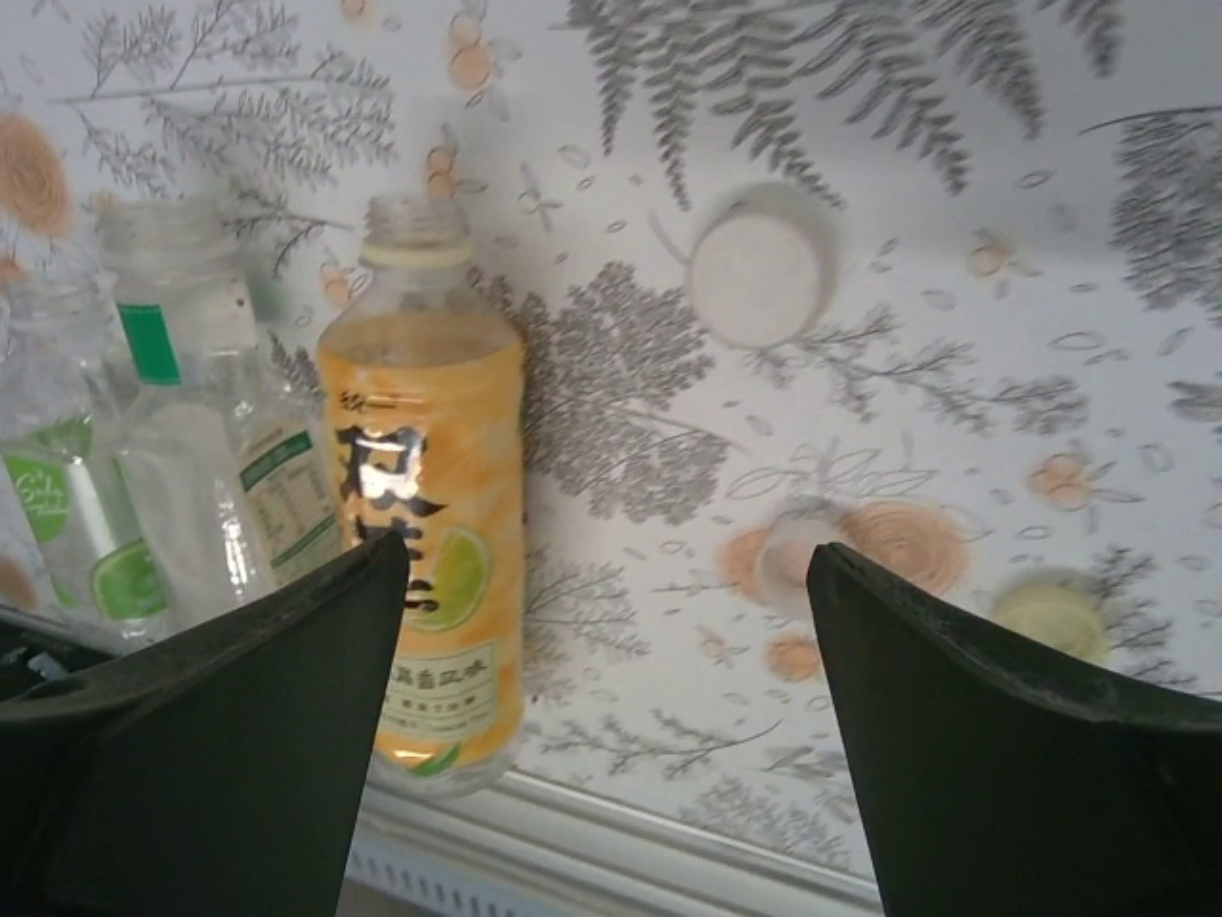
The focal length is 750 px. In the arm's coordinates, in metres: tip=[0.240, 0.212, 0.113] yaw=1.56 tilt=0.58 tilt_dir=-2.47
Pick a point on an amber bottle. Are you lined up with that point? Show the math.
Amber bottle: at (421, 535)
Spot straight below the gripper: (734, 393)
Offset right in the picture ≈ -0.078 m
Offset up in the picture ≈ -0.037 m
Picture right, in the arm's axes = (cos(yaw), sin(yaw)) = (cos(1.56), sin(1.56)) = (0.011, 1.000)
Picture up, in the arm's axes = (-sin(yaw), cos(yaw)) = (-1.000, 0.011)
Move = offset right × picture right + offset up × picture up = -0.078 × (0.011, 1.000) + (-0.037) × (-1.000, 0.011) = (0.036, -0.078) m
New position = tip + move = (0.240, 0.212) + (0.036, -0.078) = (0.276, 0.134) m
Distance to move = √(0.036² + (-0.078)²) = 0.086 m
Lined up (within 0.02 m)? 0.086 ≥ 0.02, so no
